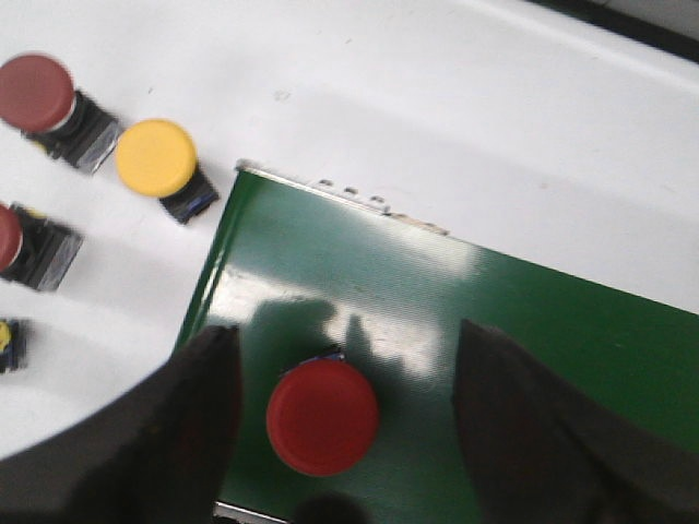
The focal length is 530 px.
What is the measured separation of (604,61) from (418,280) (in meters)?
0.22

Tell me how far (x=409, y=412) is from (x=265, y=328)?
80mm

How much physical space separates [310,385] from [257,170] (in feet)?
0.37

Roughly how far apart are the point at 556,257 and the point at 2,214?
30.8cm

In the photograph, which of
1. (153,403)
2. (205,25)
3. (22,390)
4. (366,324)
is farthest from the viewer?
(205,25)

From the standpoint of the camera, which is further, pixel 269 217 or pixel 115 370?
pixel 115 370

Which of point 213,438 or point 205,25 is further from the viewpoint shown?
point 205,25

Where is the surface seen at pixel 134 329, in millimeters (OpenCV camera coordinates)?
(-127, 54, 319)

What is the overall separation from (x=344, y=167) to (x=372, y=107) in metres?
0.04

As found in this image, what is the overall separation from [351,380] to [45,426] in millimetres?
208

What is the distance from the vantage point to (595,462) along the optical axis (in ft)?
0.23

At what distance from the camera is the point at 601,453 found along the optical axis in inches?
2.77

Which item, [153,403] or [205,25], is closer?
[153,403]

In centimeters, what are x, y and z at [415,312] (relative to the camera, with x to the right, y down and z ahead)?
(3.2, 3.7, 26.3)

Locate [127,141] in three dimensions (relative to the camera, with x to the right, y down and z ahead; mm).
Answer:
(-107, -46, 257)

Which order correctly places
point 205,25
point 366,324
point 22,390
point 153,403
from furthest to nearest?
point 205,25 → point 22,390 → point 366,324 → point 153,403

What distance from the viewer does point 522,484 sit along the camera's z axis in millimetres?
88

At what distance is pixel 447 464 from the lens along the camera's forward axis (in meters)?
0.26

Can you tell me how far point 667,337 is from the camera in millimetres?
270

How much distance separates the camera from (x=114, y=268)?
322mm

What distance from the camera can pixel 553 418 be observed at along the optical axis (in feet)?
0.27

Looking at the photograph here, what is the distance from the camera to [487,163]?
0.35 metres

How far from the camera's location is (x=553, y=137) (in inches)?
13.90
